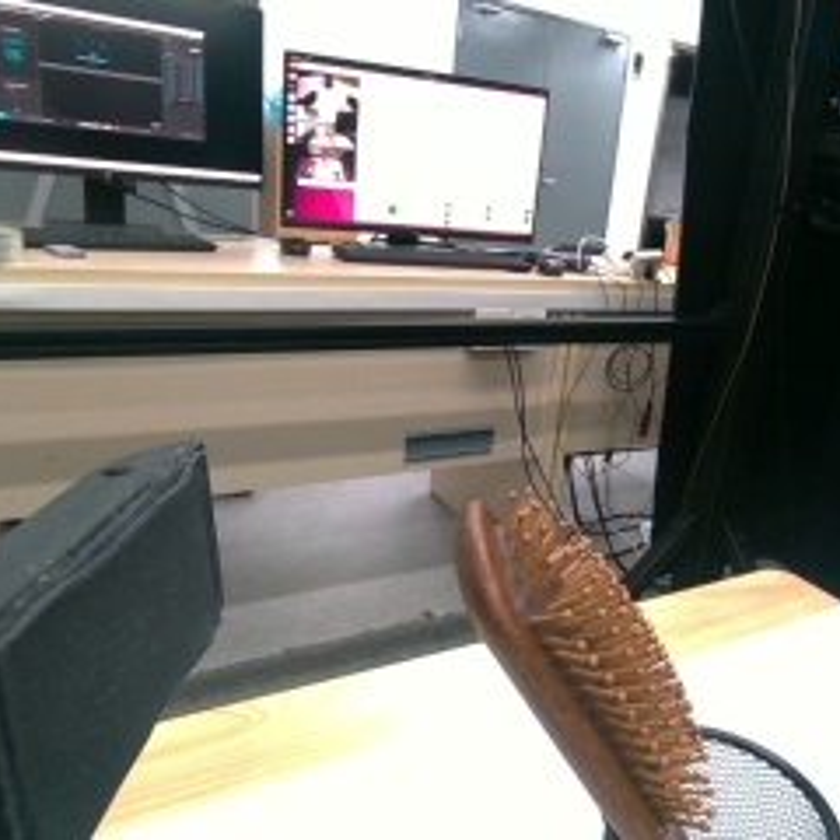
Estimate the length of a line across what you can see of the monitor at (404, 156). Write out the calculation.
Physical span: about 60.6 cm
Endpoints: (280, 138), (536, 175)
Span in pixels = sqrt((536 - 280)^2 + (175 - 138)^2) = 259 px
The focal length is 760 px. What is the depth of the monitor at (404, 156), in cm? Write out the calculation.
Distance from the camera = focal length * physical span / span in pixels = 760 * 60.6 / 259 = 177.8 cm
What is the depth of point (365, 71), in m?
1.618
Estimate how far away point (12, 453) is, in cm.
123.2
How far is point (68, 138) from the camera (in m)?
1.458
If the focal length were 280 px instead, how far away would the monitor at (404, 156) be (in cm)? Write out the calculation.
Distance from the camera = focal length * physical span / span in pixels = 280 * 60.6 / 259 = 65.5 cm
